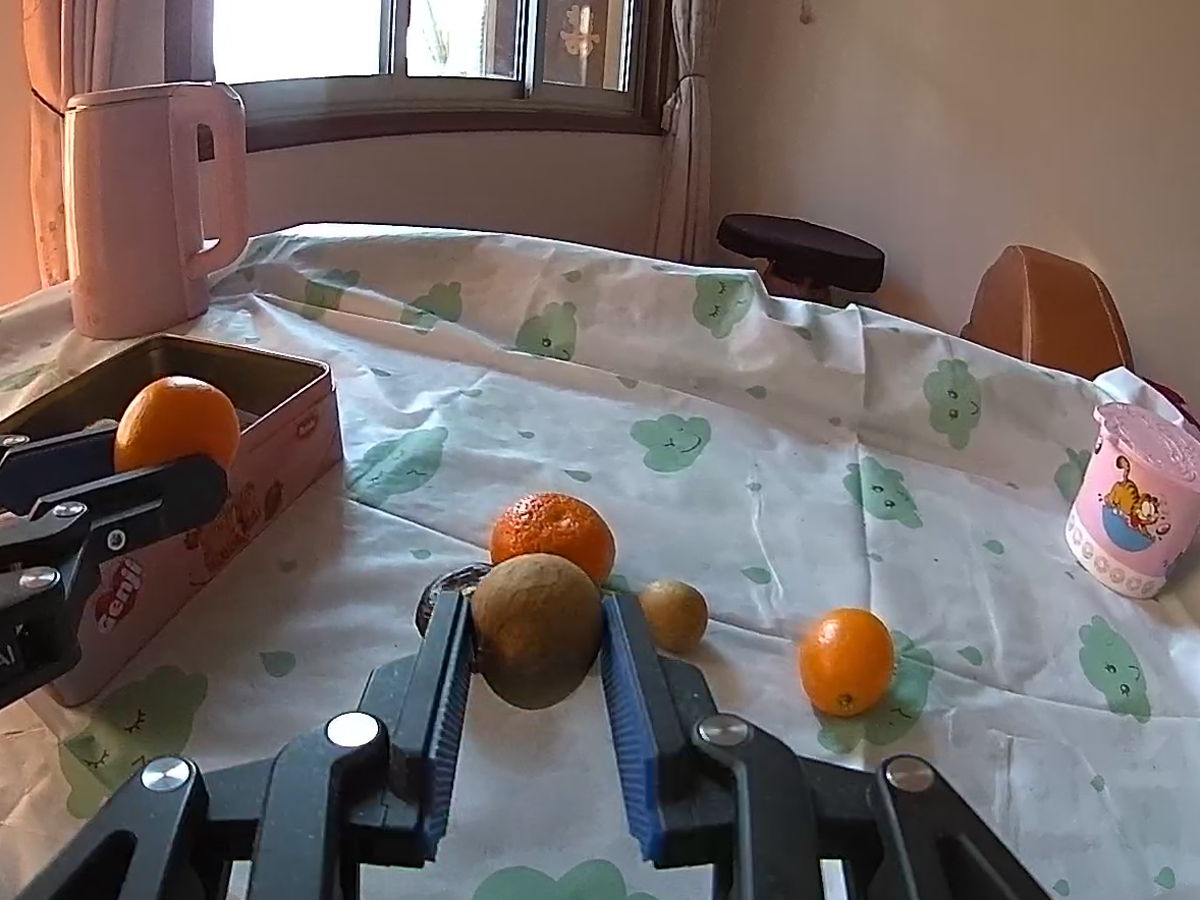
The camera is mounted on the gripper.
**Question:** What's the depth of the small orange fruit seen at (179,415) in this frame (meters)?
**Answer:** approx. 0.145m

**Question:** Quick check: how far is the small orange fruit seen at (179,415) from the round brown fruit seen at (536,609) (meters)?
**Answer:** approx. 0.107m

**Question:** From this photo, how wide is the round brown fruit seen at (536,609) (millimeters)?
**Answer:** approx. 23mm

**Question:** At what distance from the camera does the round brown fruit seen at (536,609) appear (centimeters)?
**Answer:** approx. 10.7cm

